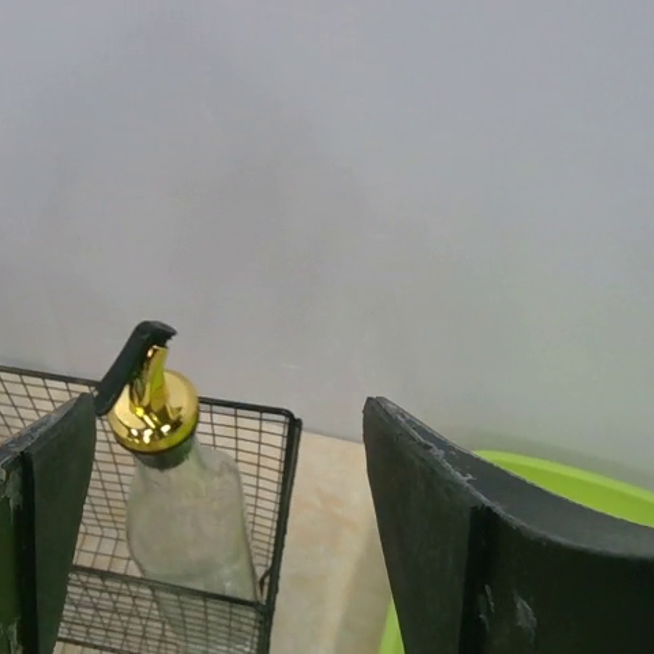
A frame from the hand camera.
Input: which one closer to gripper, the bottle or the lime-green tray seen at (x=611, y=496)?
Output: the bottle
